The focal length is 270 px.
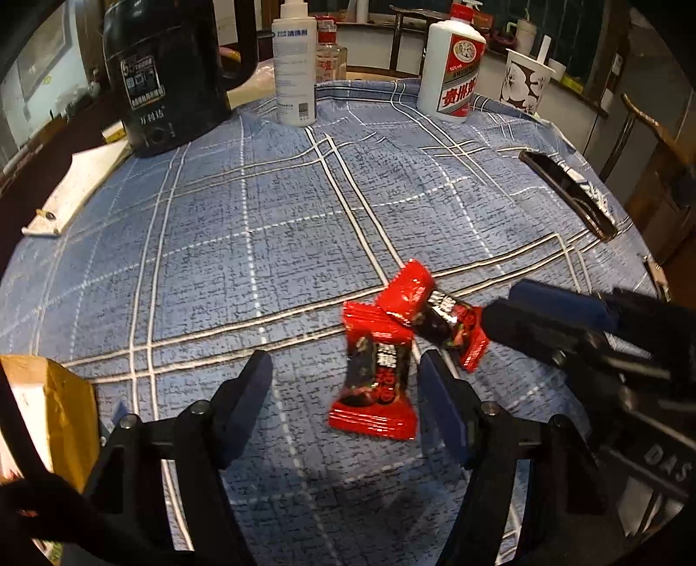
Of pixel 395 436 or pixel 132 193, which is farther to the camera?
pixel 132 193

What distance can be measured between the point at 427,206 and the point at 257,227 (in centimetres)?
12.2

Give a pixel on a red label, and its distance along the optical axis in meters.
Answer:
(452, 74), 0.235 meters

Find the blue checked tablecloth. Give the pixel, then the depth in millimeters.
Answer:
(260,243), 161 millimeters

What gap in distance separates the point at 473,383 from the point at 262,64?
1.952ft

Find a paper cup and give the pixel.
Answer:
[523, 80]

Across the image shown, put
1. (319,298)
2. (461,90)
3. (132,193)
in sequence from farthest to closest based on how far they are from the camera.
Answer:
(461,90) → (132,193) → (319,298)

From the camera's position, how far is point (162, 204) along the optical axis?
18.4cm

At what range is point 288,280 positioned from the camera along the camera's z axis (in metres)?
0.147

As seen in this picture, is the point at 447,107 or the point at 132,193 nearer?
the point at 132,193

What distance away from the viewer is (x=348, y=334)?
125mm

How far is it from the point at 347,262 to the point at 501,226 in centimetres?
11.9

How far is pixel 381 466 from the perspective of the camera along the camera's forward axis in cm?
9.7

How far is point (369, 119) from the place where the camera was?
0.268 meters

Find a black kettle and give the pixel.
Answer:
(165, 79)

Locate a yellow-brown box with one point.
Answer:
(57,409)

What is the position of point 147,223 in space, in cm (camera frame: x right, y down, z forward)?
(-16.3, -5.2, 17.2)

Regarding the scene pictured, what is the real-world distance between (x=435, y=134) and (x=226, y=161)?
0.228 meters

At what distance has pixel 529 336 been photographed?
0.077 meters

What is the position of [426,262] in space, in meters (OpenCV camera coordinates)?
(0.050, -0.015, 0.157)

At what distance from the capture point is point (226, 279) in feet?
0.477

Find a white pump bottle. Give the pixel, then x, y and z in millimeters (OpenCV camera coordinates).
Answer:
(295, 74), at (-50, -214, 204)

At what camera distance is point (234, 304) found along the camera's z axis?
0.449ft
